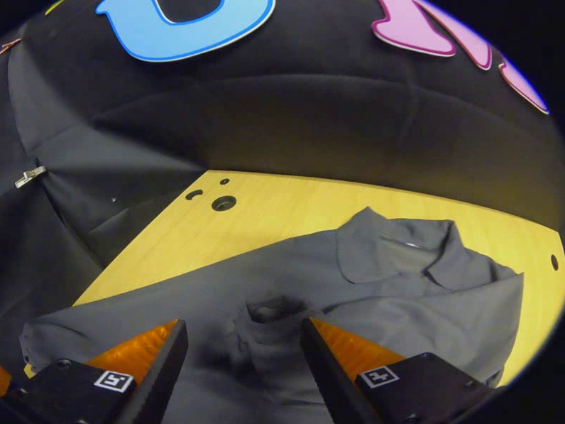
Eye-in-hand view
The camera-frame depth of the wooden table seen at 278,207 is 44 cm.
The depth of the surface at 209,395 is 15 cm.
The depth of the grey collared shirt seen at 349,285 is 27 cm.
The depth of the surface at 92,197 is 47 cm.
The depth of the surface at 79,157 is 40 cm.
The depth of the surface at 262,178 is 54 cm.
